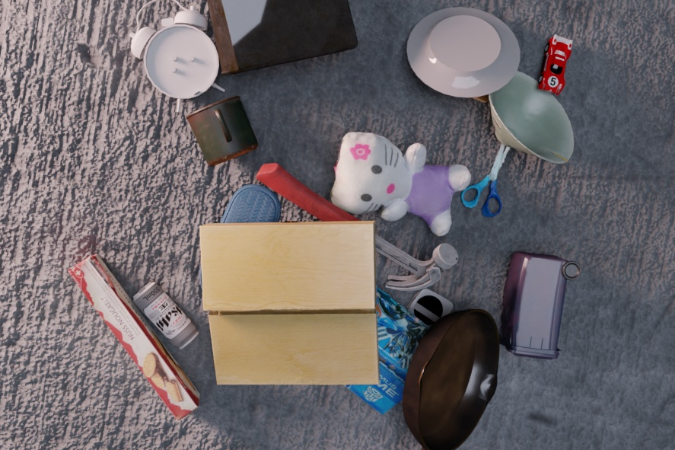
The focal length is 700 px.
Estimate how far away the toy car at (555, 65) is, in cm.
111.8
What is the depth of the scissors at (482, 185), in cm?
113.3
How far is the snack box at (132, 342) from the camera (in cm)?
104.0
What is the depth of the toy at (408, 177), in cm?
106.9
